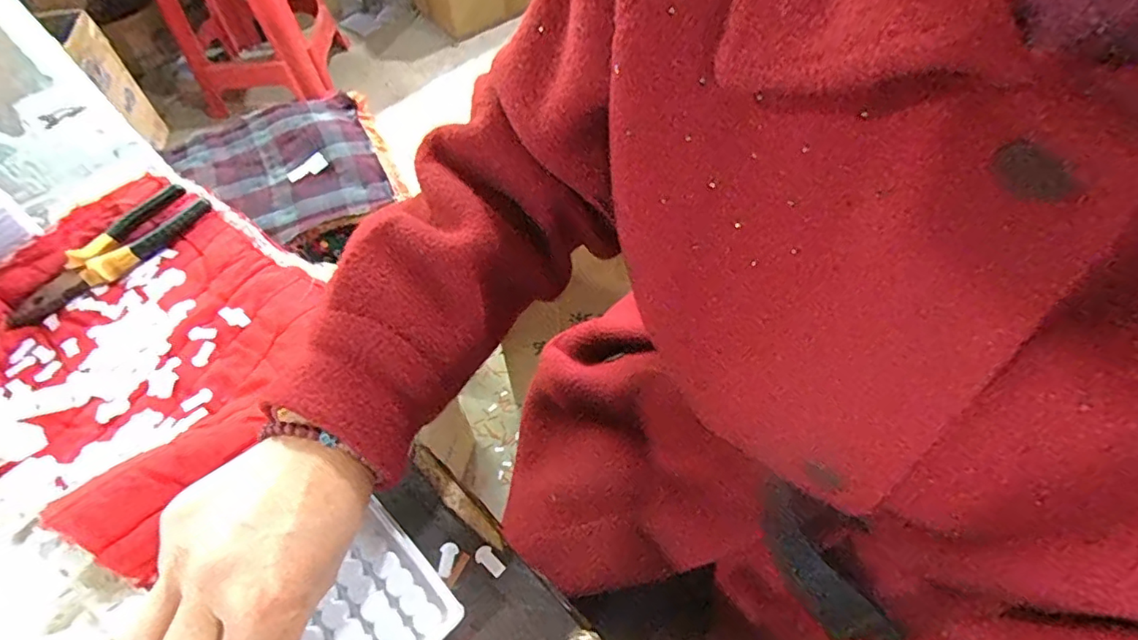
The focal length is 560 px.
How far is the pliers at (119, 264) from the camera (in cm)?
41.8
